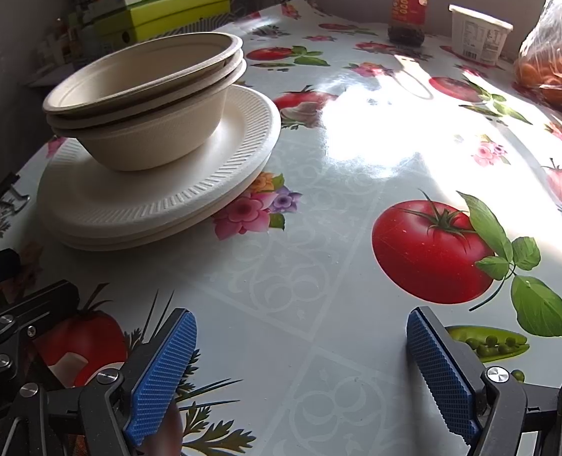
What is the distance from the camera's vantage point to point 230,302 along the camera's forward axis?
5.08 inches

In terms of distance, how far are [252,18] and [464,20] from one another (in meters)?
0.365

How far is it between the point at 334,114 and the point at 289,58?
173mm

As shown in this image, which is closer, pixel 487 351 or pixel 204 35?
pixel 487 351

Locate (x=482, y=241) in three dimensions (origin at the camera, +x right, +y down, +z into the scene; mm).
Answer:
(108, 7, 140)

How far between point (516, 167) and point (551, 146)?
94 millimetres

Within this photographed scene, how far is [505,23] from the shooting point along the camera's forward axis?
31.4 cm

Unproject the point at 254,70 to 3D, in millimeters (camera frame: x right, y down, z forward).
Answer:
(-33, -184, 325)

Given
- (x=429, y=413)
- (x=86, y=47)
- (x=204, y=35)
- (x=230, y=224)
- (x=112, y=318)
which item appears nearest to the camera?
(x=429, y=413)

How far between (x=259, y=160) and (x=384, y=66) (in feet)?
0.888

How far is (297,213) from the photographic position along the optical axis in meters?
0.162

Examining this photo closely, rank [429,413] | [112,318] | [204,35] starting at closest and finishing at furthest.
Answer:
[429,413] < [112,318] < [204,35]

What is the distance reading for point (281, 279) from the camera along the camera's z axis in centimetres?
13.5

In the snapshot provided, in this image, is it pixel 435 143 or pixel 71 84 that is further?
pixel 435 143

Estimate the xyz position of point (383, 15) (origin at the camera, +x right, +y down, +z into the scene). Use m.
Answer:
(0.232, -0.500, 0.562)

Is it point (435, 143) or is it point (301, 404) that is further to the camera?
point (435, 143)

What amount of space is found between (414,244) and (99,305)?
0.161 m

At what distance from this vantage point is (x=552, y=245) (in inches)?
5.19

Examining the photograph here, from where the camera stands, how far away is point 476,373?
6.6cm

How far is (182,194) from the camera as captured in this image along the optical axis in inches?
5.88

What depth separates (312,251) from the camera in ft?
0.475

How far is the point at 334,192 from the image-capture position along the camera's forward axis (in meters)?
0.172
